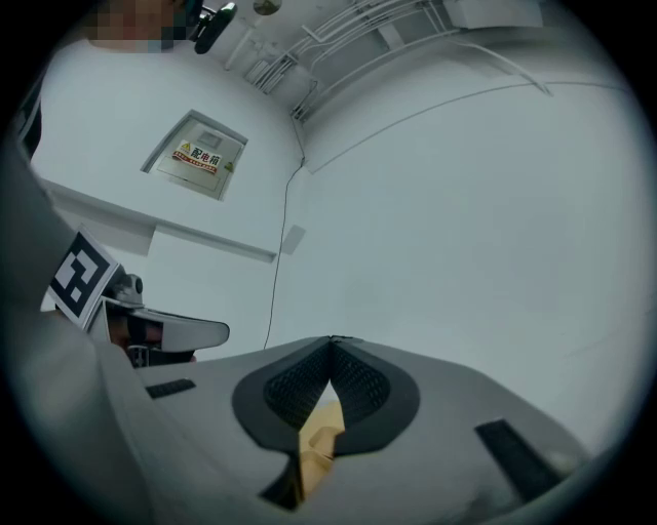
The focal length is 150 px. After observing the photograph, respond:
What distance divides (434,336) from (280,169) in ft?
4.217

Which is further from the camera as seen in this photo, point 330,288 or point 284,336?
point 284,336

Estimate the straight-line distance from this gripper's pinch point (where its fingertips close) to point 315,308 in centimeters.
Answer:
67.0

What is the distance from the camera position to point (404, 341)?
0.451 meters

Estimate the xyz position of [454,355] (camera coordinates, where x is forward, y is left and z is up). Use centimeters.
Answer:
(34.0, -36.7, -28.0)

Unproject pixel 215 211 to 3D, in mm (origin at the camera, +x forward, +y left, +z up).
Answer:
(650, 569, 243)

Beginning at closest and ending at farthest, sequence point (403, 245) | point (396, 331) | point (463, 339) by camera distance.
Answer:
point (463, 339) < point (396, 331) < point (403, 245)

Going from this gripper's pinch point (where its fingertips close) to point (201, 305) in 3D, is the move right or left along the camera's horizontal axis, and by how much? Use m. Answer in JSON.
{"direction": "left", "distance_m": 0.596}

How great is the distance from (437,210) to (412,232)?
123 mm

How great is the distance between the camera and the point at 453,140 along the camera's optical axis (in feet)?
1.484

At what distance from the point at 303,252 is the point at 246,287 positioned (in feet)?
1.238

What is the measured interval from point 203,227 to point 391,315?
886mm

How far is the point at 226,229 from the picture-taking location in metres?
0.686

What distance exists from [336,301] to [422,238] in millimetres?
437

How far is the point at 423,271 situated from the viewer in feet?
1.551

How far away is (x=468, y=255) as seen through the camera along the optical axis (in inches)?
15.12

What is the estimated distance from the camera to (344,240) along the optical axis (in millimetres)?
730

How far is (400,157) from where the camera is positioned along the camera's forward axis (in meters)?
0.614

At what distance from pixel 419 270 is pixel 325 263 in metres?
0.435

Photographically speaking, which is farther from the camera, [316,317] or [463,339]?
[316,317]

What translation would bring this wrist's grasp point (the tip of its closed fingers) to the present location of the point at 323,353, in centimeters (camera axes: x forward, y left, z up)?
(-1.1, -0.3, -1.0)

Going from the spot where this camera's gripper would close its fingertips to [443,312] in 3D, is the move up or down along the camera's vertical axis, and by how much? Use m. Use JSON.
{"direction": "down", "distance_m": 0.106}

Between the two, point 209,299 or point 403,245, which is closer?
point 403,245

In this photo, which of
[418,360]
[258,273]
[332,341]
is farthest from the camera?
[258,273]

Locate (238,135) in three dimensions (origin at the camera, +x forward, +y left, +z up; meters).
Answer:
(0.790, 0.615, 0.846)

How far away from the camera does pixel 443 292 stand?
1.356ft

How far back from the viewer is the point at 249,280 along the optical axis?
2.641 ft
